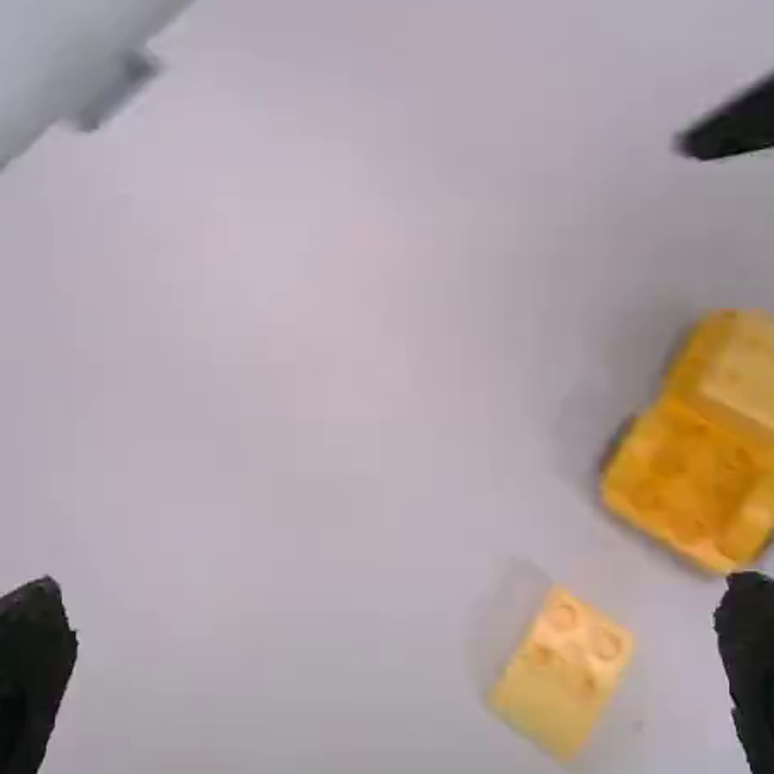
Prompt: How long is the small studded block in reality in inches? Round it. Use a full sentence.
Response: In the real world, the longest dimension of the small studded block is about 2 in.

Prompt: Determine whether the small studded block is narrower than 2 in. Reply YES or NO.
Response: YES

